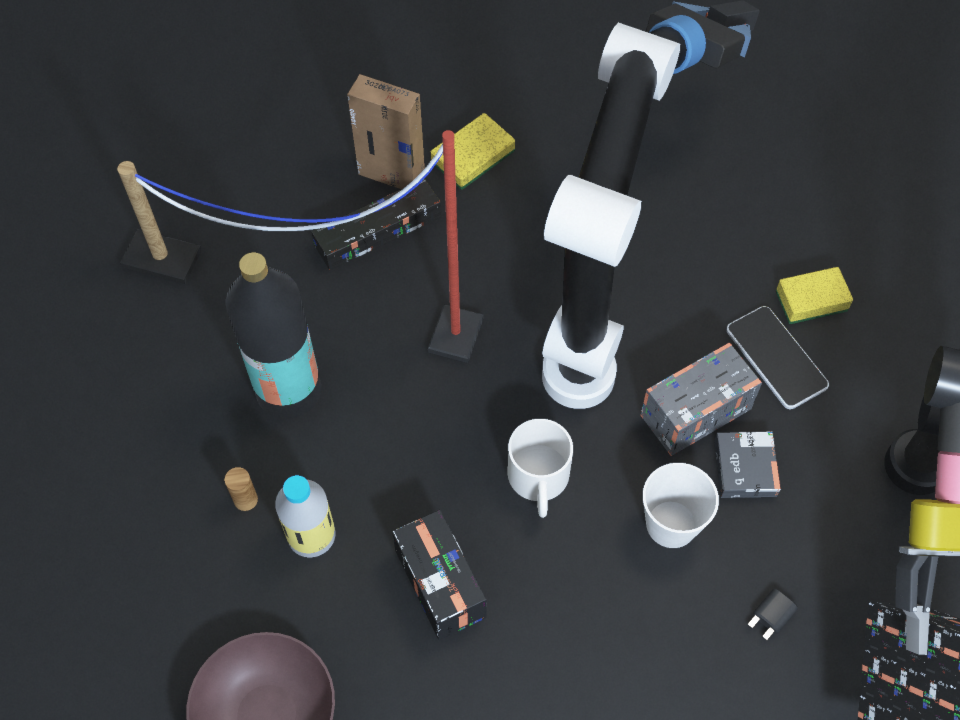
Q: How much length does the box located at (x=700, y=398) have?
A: 0.15 m.
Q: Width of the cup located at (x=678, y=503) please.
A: 0.10 m.
